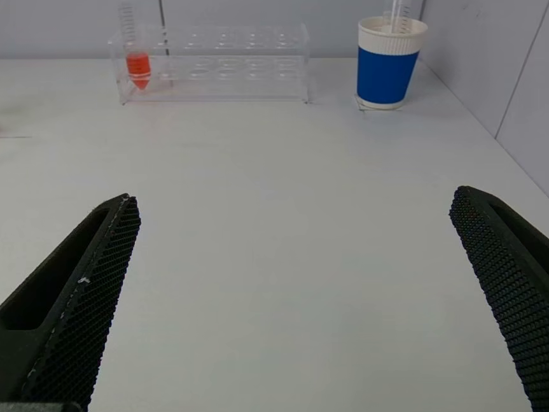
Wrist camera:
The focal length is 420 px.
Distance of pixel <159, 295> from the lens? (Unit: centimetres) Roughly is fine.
27
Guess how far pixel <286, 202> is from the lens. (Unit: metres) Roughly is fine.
0.36
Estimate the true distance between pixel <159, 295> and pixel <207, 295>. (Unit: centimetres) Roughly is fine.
3
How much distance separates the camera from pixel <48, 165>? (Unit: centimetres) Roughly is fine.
40
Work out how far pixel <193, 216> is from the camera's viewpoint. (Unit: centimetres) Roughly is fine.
34
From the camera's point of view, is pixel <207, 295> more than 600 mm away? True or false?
False.
